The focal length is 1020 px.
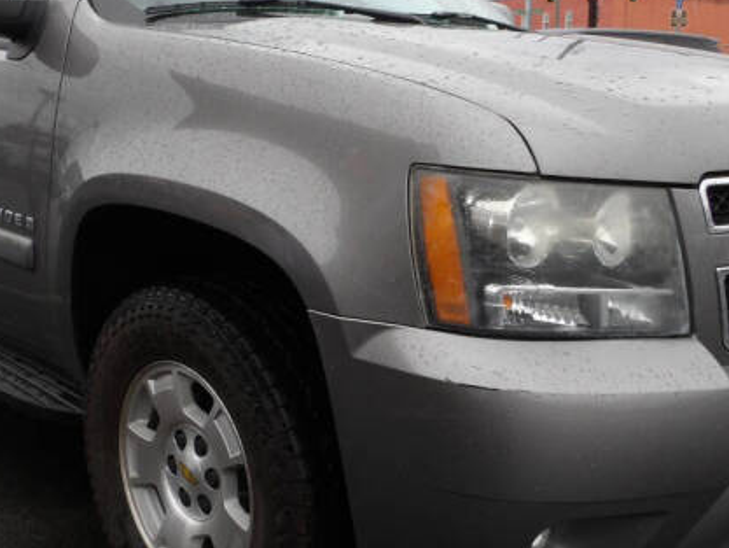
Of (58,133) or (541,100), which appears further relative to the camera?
(58,133)

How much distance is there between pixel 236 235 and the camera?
74.5 inches

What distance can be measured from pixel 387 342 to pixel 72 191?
3.16 ft

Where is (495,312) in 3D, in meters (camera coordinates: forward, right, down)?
(1.67, 0.21, 0.06)

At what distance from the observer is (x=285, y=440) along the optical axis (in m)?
1.87

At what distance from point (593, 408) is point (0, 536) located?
185cm

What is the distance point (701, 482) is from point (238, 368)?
824 millimetres

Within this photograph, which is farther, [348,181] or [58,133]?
[58,133]

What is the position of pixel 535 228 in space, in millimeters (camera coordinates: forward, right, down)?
(1699, 281, -76)

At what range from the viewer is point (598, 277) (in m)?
1.72

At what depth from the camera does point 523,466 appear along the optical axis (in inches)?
63.4

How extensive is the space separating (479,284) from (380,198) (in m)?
0.22

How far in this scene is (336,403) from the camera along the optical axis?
5.83 ft

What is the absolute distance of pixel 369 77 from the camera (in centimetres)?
184

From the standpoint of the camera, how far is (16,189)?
2.48 metres

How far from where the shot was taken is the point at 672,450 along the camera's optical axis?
166 cm

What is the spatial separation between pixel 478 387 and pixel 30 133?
1.39 metres

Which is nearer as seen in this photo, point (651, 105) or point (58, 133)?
point (651, 105)

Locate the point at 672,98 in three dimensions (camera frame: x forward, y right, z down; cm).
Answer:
(190, 57, -32)

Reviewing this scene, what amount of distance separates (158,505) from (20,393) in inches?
21.5

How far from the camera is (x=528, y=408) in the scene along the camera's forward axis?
1.60m
